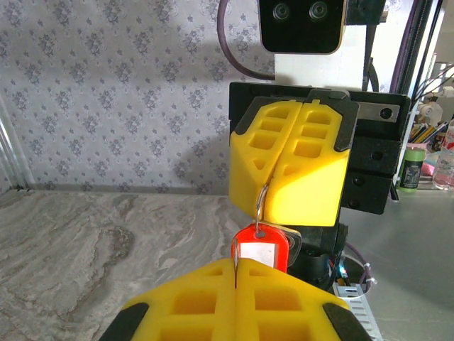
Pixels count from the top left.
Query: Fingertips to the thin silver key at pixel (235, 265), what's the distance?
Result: 12 mm
